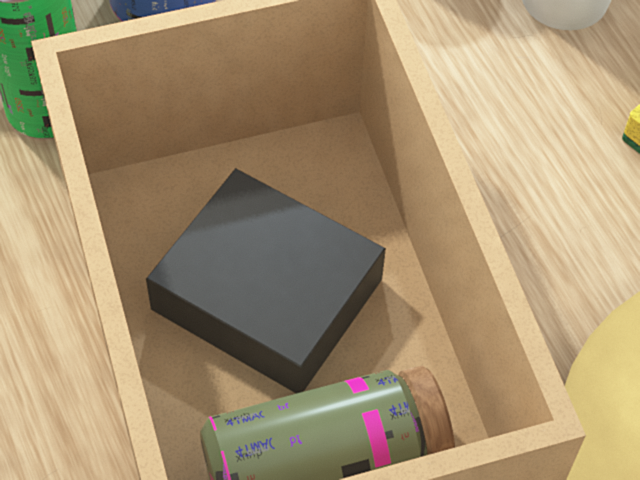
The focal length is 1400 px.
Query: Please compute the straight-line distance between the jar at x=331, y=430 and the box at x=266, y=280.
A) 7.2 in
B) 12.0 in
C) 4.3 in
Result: C
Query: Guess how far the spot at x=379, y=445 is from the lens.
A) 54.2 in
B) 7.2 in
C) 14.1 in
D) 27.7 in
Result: D
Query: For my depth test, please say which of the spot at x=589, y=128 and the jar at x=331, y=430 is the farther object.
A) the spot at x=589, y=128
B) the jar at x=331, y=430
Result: A
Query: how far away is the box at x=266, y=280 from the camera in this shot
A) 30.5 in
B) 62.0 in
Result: A
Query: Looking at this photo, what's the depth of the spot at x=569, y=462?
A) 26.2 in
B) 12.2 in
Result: A
